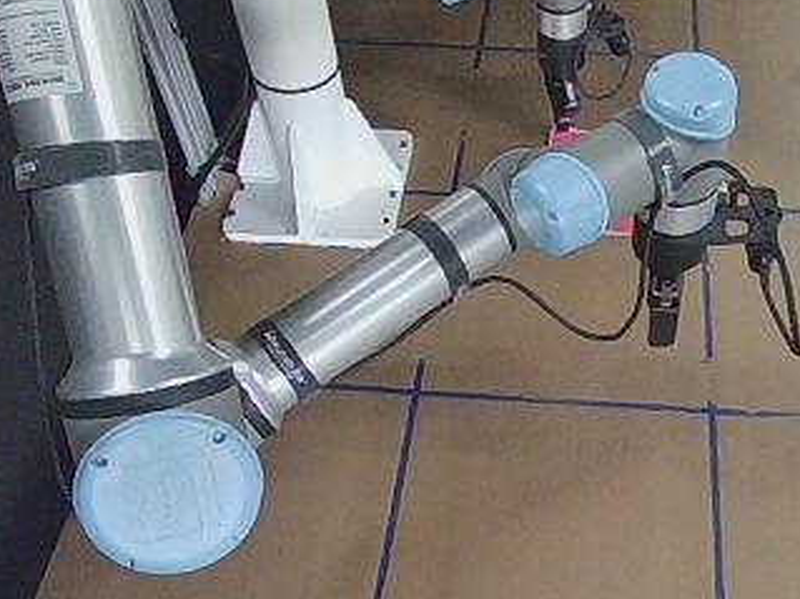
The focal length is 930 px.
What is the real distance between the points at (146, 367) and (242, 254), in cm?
84.9
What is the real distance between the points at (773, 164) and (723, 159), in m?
0.860
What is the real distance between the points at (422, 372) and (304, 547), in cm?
29.5
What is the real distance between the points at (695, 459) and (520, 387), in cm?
25.5
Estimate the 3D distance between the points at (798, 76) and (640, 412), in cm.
82.2
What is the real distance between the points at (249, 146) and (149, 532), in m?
0.975
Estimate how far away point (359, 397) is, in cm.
125.3
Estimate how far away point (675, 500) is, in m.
1.162
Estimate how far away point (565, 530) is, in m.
1.131
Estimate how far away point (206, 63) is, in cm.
129.9
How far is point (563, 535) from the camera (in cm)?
112.6
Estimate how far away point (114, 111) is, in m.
0.573
